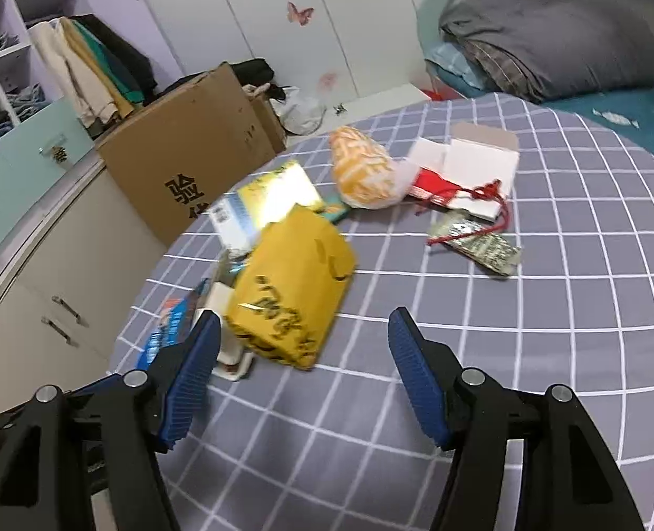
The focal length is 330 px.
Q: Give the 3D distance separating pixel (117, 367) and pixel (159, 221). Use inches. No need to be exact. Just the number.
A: 35
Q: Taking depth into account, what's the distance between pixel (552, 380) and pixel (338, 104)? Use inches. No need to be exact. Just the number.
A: 61
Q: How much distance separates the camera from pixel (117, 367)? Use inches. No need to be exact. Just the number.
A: 10
